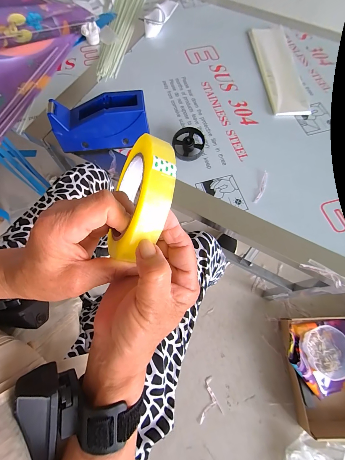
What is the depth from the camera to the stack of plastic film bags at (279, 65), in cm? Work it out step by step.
Edges: (266, 28), (293, 116)
Physical span across the line of sight ~ 26.3 cm
Span in pixels = sqrt((293 - 266)**2 + (116 - 28)**2) = 92 px
Focal length ~ 220 px
Distance = focal length * physical span / span in pixels = 220 * 26.3 / 92 = 62.9 cm
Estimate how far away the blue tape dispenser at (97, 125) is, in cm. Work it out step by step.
Edges: (50, 126), (146, 117)
Physical span across the line of sight ~ 21.1 cm
Span in pixels = sqrt((146 - 50)**2 + (126 - 117)**2) = 96 px
Distance = focal length * physical span / span in pixels = 220 * 21.1 / 96 = 48.4 cm
